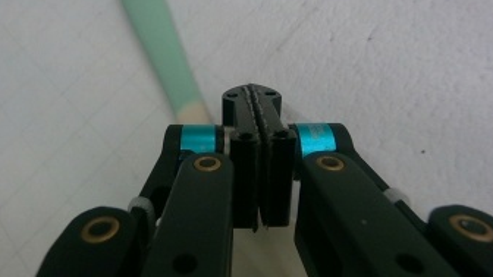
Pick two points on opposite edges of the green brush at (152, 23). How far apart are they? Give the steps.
True span ≈ 1.8 cm
Opposite edges: (134, 31), (171, 16)
Apparent span = √((171 - 134)² + (31 - 16)²) = 40 px
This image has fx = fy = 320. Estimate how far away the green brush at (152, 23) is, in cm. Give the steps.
Depth = focal length × true span / apparent span = 320 × 1.8 / 40 = 14.4 cm
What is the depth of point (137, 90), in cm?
13.2
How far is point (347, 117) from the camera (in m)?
0.11
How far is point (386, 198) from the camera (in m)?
0.06
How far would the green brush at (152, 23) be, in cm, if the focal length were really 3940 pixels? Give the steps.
Depth = focal length × true span / apparent span = 3940 × 1.8 / 40 = 177.3 cm
